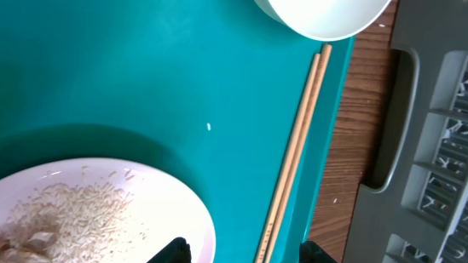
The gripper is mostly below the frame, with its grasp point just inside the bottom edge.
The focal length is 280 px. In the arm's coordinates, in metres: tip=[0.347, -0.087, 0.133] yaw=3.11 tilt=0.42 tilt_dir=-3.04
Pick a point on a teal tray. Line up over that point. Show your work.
Teal tray: at (106, 76)
Spot straight below the gripper: (171, 132)
Gap right in the image ~ -0.037 m
Gap up in the image ~ 0.044 m
Image right, in the arm's axes = (cos(yaw), sin(yaw)) = (cos(3.11), sin(3.11)) = (-1.000, 0.032)
Image up, in the arm's axes = (-sin(yaw), cos(yaw)) = (-0.032, -1.000)
Move = gap right * image right + gap up * image up = -0.037 * (-1.000, 0.032) + 0.044 * (-0.032, -1.000) = (0.036, -0.045) m
New position = tip + move = (0.347, -0.087) + (0.036, -0.045) = (0.383, -0.132) m
Distance to move = sqrt(0.036**2 + (-0.045)**2) = 0.058 m
Lined up before the move (within 0.02 m)? 0.058 >= 0.02, so no
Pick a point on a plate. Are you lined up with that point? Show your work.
Plate: at (168, 202)
Spot straight below the gripper: (171, 132)
Gap right in the image ~ -0.009 m
Gap up in the image ~ -0.056 m
Image right, in the arm's axes = (cos(yaw), sin(yaw)) = (cos(3.11), sin(3.11)) = (-1.000, 0.032)
Image up, in the arm's axes = (-sin(yaw), cos(yaw)) = (-0.032, -1.000)
Move = gap right * image right + gap up * image up = -0.009 * (-1.000, 0.032) + (-0.056) * (-0.032, -1.000) = (0.011, 0.056) m
New position = tip + move = (0.347, -0.087) + (0.011, 0.056) = (0.358, -0.031) m
Distance to move = sqrt(0.011**2 + 0.056**2) = 0.057 m
Lined up (within 0.02 m)? 0.057 >= 0.02, so no
